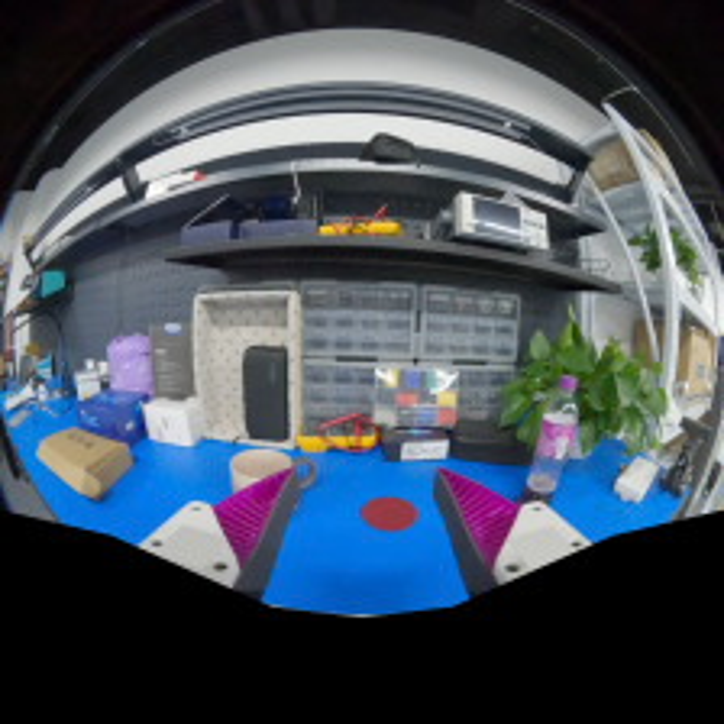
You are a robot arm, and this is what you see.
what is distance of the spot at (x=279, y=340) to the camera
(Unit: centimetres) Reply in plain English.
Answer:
Looks like 64.1 centimetres.
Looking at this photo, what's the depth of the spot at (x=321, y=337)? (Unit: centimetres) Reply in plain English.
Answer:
Its depth is about 66.4 centimetres.
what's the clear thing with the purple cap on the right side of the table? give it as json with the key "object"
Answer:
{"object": "bottle"}
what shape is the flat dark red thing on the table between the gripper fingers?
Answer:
it's round, like a flat disc.
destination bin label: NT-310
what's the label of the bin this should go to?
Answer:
the destination bin label is NT-310.
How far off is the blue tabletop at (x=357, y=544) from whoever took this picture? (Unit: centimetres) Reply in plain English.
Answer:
The camera is 33.2 centimetres from the blue tabletop at (x=357, y=544).
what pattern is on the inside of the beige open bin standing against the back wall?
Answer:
small dark dots
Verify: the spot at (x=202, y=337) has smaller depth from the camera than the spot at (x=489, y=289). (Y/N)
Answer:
Y.
